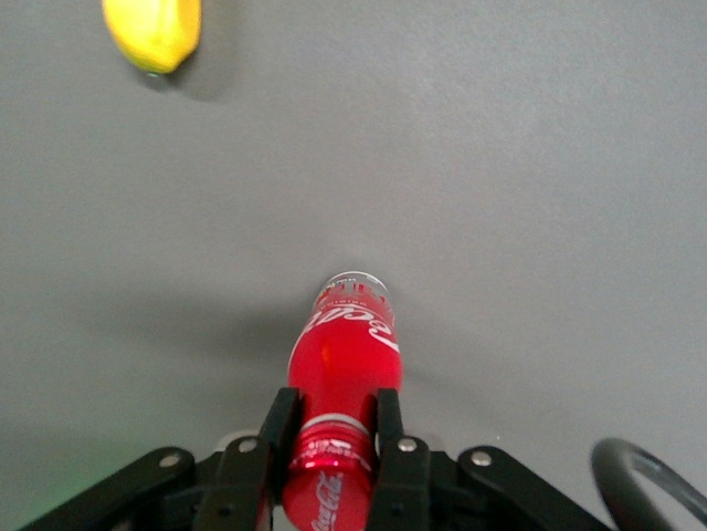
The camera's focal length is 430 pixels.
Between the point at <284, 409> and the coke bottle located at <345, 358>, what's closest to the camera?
The point at <284, 409>.
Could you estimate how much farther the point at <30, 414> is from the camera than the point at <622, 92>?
About 1.7in.
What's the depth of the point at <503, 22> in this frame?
About 10.7in.
